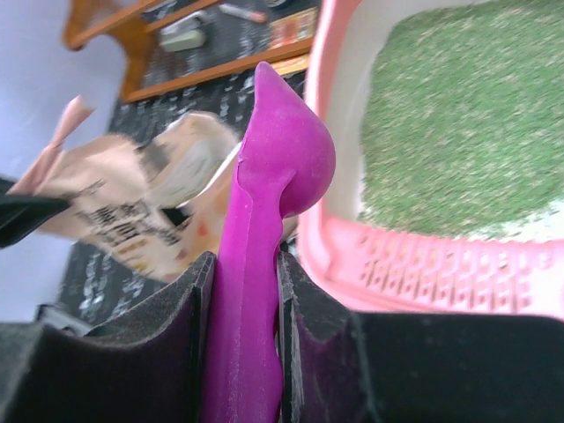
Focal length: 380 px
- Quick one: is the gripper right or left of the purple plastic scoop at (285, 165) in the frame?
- left
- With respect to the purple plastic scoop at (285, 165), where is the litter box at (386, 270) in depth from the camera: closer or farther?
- farther
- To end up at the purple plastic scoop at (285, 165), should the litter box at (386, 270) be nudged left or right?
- left
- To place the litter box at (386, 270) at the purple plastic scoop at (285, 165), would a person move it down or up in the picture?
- up
